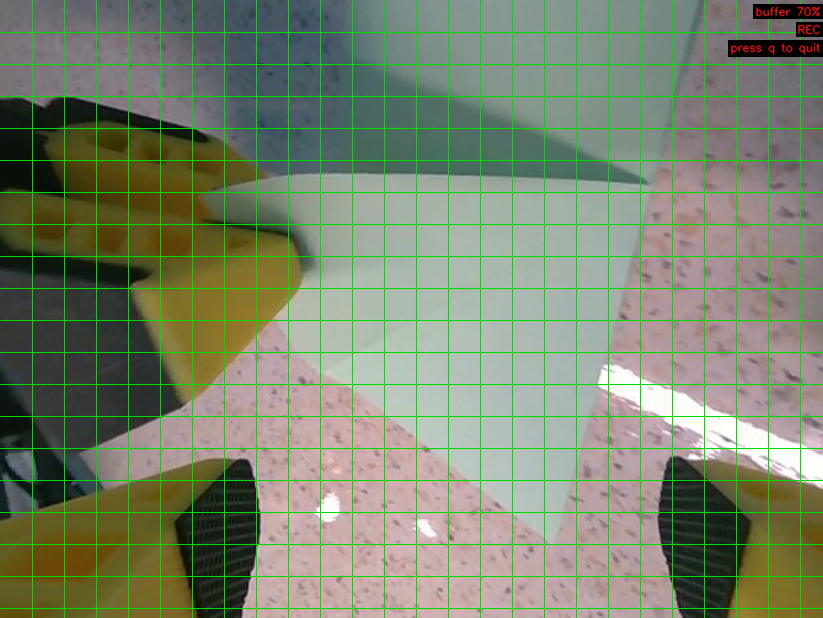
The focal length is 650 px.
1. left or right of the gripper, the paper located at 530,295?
Right.
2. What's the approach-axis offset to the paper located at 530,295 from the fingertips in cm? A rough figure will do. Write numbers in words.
Six centimetres.
